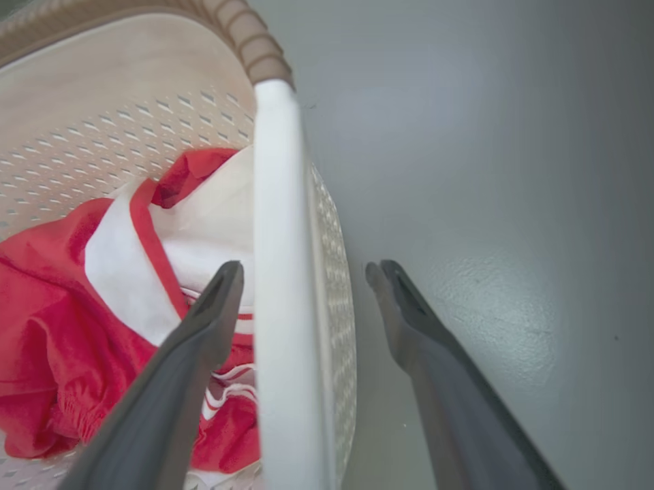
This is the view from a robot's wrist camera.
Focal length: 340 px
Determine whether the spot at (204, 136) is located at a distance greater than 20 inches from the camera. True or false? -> False
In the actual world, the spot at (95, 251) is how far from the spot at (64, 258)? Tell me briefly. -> Measured point to point, the spot at (95, 251) and the spot at (64, 258) are 28 millimeters apart.
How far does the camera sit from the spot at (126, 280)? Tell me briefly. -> The spot at (126, 280) sits 179 millimeters from the camera.
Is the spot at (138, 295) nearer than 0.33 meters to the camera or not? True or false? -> True
